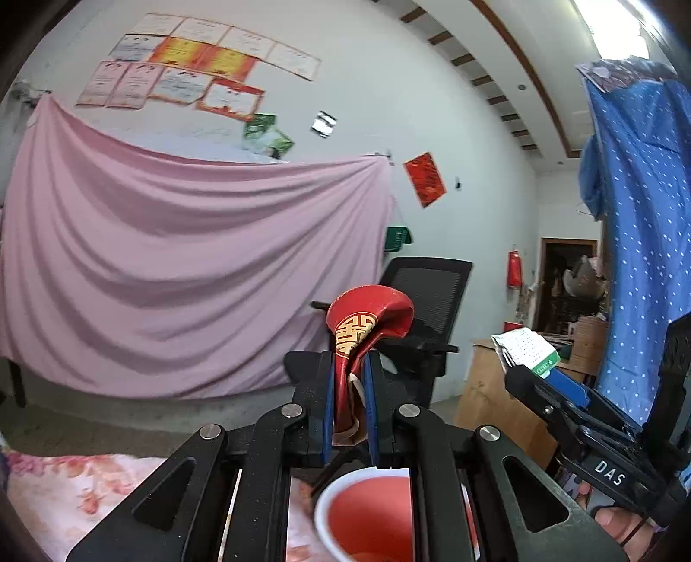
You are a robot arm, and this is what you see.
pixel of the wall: x=317, y=148
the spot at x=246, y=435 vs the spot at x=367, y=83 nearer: the spot at x=246, y=435
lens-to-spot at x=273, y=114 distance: 98.7 cm
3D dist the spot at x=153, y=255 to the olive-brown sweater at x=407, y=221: can't see any olive-brown sweater
